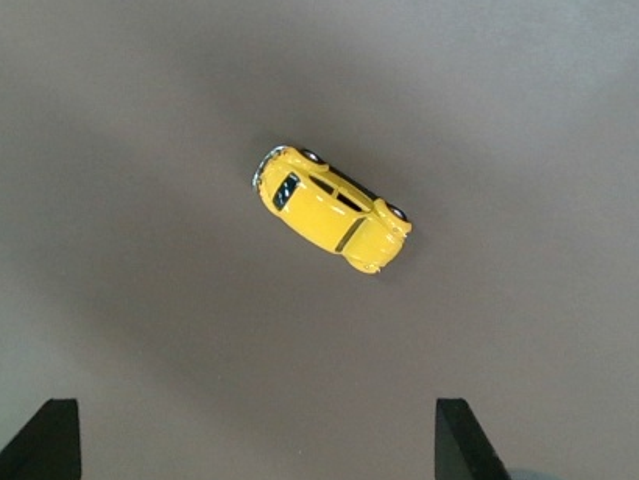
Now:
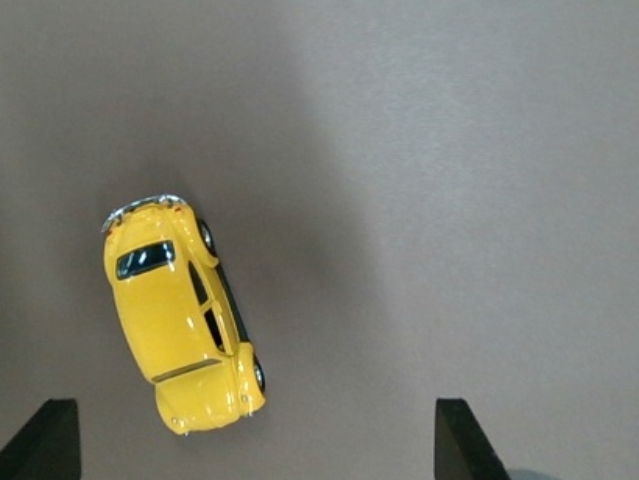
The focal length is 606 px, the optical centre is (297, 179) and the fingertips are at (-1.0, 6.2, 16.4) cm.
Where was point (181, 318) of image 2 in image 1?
[327, 208]
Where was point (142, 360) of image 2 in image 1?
[324, 244]
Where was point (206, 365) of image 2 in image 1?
[359, 224]
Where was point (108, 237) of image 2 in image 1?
[260, 194]
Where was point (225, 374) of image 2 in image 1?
[375, 224]
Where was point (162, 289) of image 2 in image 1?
[306, 199]
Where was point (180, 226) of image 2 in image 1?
[292, 161]
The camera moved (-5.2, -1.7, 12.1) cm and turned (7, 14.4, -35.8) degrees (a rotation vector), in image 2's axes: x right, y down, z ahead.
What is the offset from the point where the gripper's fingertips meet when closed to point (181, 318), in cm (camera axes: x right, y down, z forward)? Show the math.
Match in image 1: (327, 208)
Lens distortion: small
With the camera's turn undone = (327, 208) rotated by (-7, -14.4, 35.8) degrees = (135, 245)
Parallax in y = 245 − 318 = -73 px
Pixels from centre = 245 − 179 = 66 px
Depth = (focal length × move down − pixels from centre × move ahead) / parallax = (606 × (-1.7) − 66 × 12.1) / (-73) = (-1030.2 − 798.6) / (-73) = -1828.8 / (-73) = 25.1 cm
Right of the camera = (x − centre x) × depth / focal length = (181 − 297) × 25.1 / 606 = -4.8 cm
Down from the camera = (y − centre y) × depth / focal length = (318 − 179) × 25.1 / 606 = 5.8 cm
From the fingertips = (right, down, depth) − fingertips = (-4.8, 5.8, 25.1) − (-1.0, 6.2, 16.4) = (-3.8, -0.4, 8.7) cm
Would the fingertips close on that exact spot? no
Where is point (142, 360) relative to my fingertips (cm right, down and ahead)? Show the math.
Match in image 1: (324, 244)
Lens distortion: small
With the camera's turn undone = (324, 244) rotated by (-7, -14.4, 35.8) degrees = (109, 275)
Parallax in y = 275 − 360 = -85 px
Pixels from centre = 275 − 179 = 96 px
Depth = (focal length × move down − pixels from centre × move ahead) / parallax = (606 × (-1.7) − 96 × 12.1) / (-85) = (-1030.2 − 1161.6) / (-85) = -2191.8 / (-85) = 25.8 cm
Right of the camera = (x − centre x) × depth / focal length = (142 − 297) × 25.8 / 606 = -6.6 cm
Down from the camera = (y − centre y) × depth / focal length = (360 − 179) × 25.8 / 606 = 7.7 cm
From the fingertips = (right, down, depth) − fingertips = (-6.6, 7.7, 25.8) − (-1.0, 6.2, 16.4) = (-5.6, 1.5, 9.4) cm
Would the fingertips close on that exact spot? no
